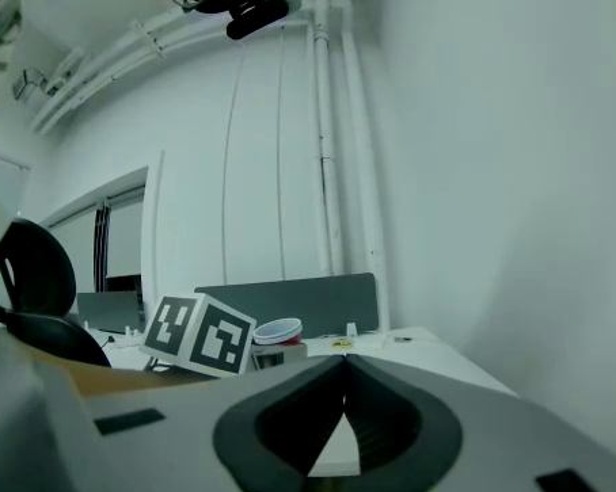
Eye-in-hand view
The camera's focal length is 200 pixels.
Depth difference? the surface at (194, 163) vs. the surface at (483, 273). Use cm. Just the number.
67.2
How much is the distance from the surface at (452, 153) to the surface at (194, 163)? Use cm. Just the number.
128.6
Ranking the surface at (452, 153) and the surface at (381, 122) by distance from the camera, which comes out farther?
surface at (381, 122)
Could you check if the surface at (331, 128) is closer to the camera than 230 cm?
yes
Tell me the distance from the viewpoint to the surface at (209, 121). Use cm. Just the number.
115.4
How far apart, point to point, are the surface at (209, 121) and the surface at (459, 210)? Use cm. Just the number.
141.8
